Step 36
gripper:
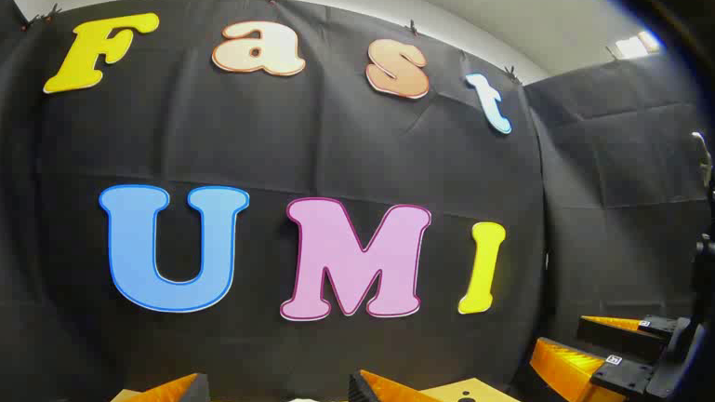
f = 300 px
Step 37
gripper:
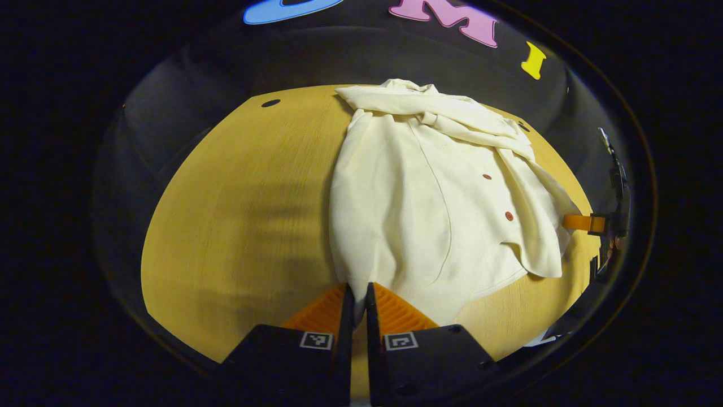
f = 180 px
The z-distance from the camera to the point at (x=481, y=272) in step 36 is 78.8 centimeters.
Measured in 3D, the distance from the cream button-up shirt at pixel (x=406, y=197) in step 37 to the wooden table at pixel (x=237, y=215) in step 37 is 20.6 centimeters.
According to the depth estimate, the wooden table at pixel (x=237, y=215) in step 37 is 19.0 centimeters from the camera.
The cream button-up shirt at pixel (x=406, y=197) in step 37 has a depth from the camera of 18.4 centimeters.
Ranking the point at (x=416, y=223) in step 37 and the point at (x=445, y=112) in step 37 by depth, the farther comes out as the point at (x=445, y=112) in step 37.
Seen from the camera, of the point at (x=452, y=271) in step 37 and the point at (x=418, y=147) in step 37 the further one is the point at (x=418, y=147) in step 37.
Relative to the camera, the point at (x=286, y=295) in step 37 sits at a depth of 14.2 centimeters.
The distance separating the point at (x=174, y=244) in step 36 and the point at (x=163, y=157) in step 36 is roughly 21.8 centimeters.
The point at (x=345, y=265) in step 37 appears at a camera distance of 14.8 centimeters.
